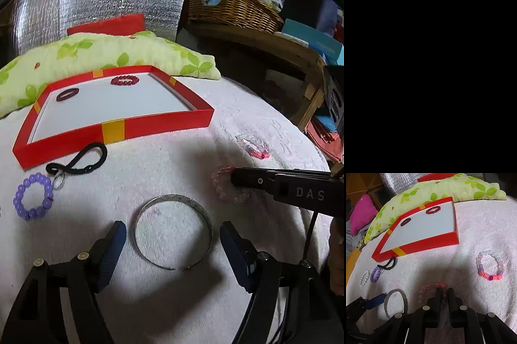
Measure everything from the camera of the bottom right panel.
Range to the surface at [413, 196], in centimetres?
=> 35.3 cm
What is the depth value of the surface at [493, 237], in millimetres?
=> 150 mm
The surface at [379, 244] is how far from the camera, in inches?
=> 11.5 in
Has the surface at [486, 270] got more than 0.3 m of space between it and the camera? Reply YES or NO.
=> NO
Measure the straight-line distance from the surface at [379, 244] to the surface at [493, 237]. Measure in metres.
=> 0.346 m
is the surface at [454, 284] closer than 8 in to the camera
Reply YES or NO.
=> YES
